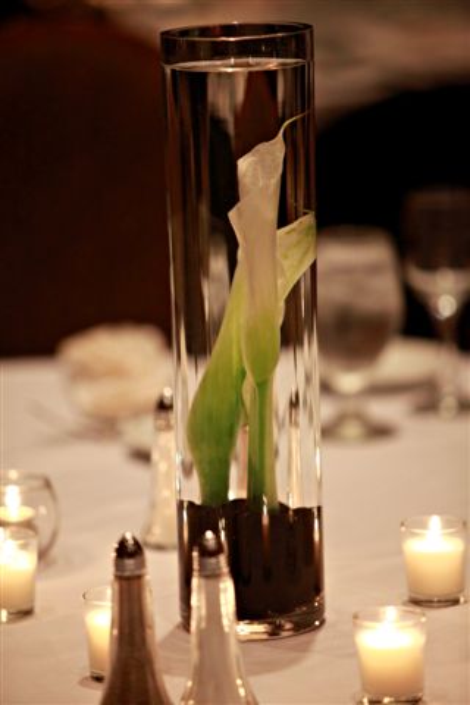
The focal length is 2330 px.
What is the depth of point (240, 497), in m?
1.515
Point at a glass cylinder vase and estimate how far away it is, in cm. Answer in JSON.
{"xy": [244, 315], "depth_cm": 149.2}
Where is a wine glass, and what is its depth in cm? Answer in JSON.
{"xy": [356, 319], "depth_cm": 204.3}
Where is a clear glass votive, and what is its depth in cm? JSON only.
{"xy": [99, 629], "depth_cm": 145.1}
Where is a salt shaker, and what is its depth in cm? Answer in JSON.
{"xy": [162, 479], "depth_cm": 176.9}
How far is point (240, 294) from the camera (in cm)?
149.4
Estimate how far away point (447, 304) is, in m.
2.194
